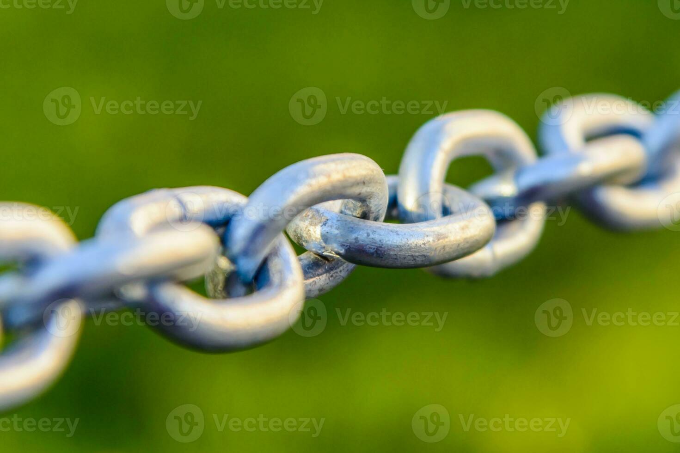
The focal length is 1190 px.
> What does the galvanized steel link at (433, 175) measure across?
2.7 cm
